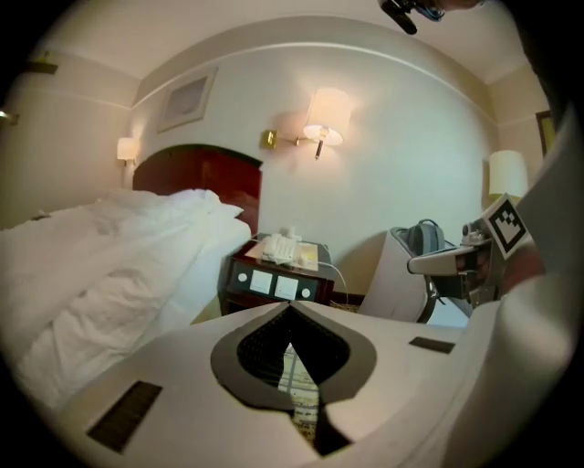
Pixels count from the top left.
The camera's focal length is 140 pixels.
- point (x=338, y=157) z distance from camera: 834 millimetres
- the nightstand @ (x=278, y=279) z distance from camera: 583 millimetres
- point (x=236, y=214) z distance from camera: 977 millimetres
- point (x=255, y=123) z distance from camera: 866 millimetres
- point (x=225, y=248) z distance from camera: 674 millimetres
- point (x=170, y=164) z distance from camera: 1052 millimetres
